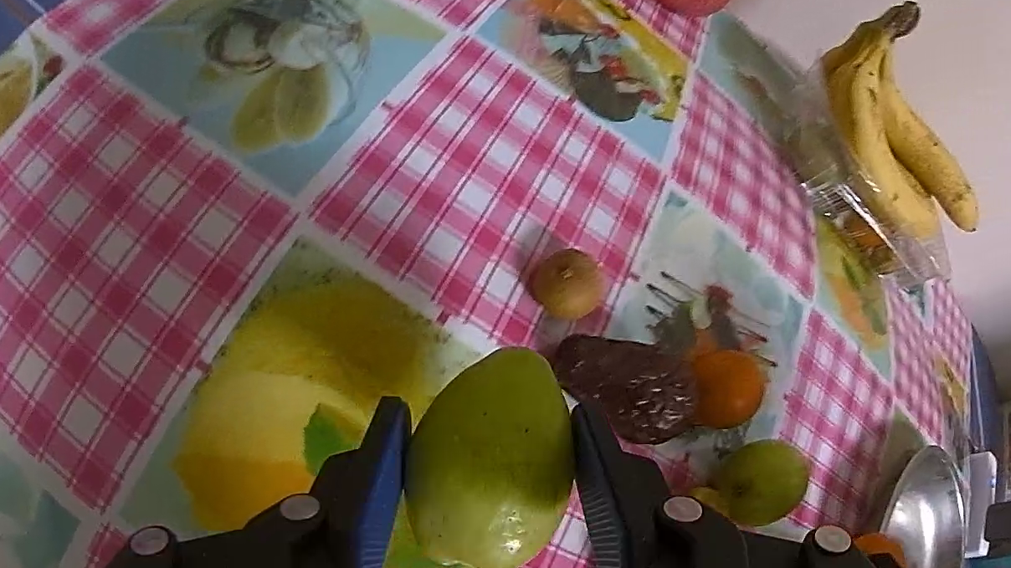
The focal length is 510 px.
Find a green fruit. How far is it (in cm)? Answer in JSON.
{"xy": [491, 447], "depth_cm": 9.8}
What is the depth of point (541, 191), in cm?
21.5
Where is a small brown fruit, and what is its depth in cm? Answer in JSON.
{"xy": [566, 280], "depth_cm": 18.2}
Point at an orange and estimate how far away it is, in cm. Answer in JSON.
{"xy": [728, 379], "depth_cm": 18.7}
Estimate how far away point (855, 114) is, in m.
0.250
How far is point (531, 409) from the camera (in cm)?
10.3
